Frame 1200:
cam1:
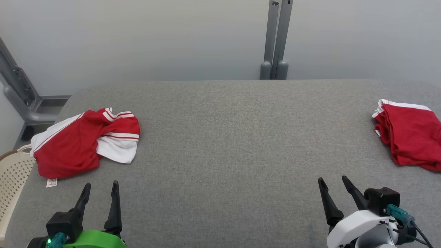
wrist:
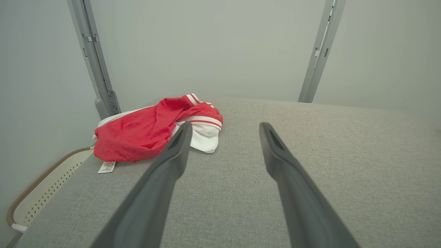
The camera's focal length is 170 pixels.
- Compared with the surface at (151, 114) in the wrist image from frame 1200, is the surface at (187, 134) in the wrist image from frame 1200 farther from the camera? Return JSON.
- {"value": false}
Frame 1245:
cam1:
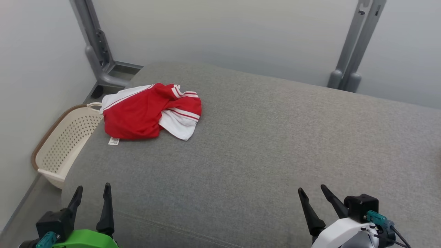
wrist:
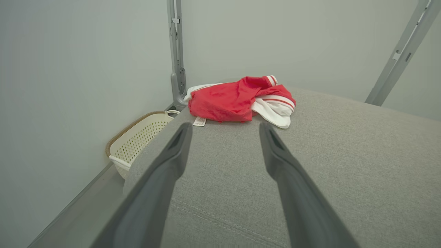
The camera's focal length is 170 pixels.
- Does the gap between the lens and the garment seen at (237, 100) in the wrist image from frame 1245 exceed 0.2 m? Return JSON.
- {"value": true}
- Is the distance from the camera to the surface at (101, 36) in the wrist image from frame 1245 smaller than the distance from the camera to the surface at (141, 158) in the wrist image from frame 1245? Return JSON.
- {"value": false}
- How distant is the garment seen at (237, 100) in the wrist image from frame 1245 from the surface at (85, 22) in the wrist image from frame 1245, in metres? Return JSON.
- {"value_m": 0.436}
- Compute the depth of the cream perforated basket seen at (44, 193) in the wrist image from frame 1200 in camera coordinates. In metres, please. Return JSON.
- {"value_m": 0.480}
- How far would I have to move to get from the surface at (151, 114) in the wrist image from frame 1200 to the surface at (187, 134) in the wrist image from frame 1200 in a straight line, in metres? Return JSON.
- {"value_m": 0.281}
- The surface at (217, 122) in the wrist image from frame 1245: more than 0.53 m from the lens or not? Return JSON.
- {"value": false}
